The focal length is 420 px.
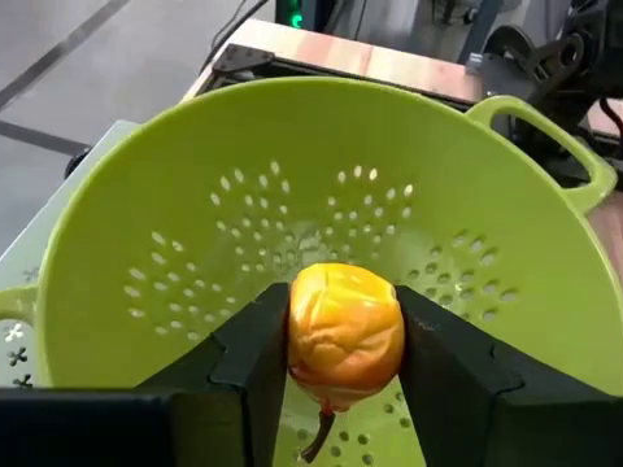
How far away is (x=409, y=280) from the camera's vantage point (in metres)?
0.178

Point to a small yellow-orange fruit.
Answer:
(345,331)

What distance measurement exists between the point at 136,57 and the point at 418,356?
239.3 centimetres

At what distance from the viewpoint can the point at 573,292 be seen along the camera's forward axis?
123mm

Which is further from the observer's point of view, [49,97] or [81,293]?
[49,97]

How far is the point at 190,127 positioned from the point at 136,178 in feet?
0.085

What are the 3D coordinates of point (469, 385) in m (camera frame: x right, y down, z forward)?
(0.024, 0.023, 0.065)

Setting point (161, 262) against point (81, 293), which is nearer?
point (81, 293)

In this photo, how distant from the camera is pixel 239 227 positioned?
0.563 feet

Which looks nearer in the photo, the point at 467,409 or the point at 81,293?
the point at 467,409

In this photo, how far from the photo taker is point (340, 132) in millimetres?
167

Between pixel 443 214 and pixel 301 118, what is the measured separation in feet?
0.218

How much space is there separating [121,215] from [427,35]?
248.3cm

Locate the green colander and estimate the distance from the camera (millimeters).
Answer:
(207,234), 161 millimeters

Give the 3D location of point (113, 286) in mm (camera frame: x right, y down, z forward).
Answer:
(-58, 15, 122)

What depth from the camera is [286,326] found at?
0.300 ft

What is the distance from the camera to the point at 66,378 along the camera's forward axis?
0.302ft

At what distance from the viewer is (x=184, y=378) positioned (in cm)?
6.1

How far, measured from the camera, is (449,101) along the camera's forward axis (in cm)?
51.1
